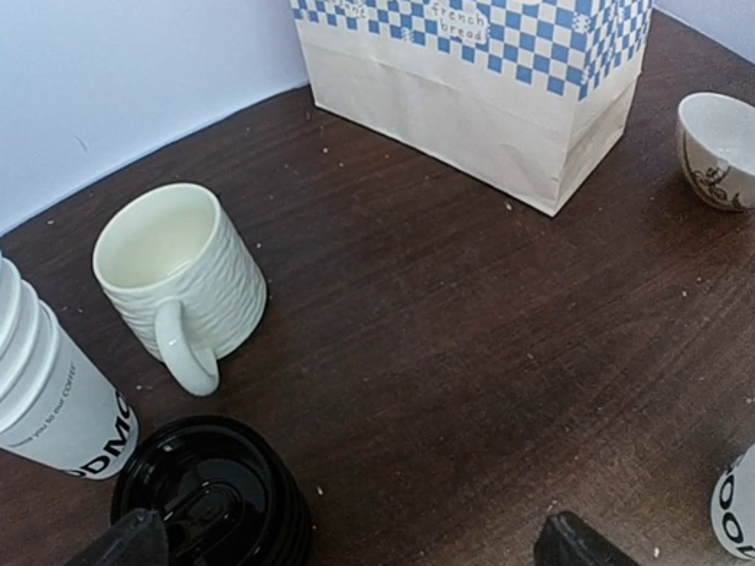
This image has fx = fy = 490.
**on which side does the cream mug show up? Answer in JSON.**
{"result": "left"}

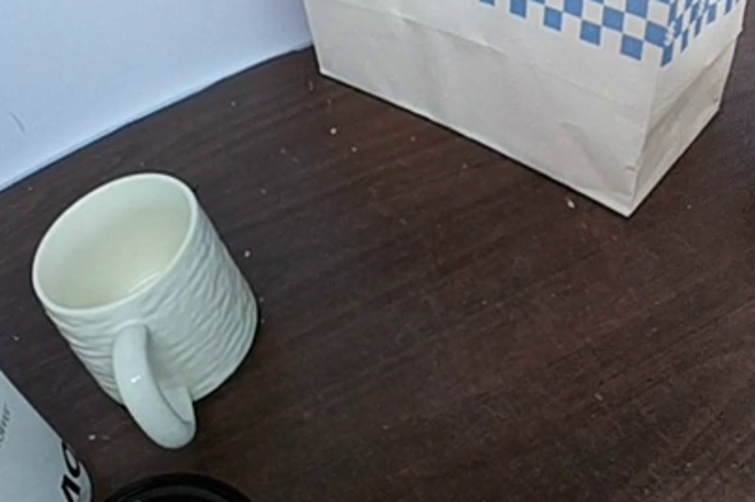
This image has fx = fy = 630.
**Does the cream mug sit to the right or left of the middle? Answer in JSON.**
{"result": "left"}

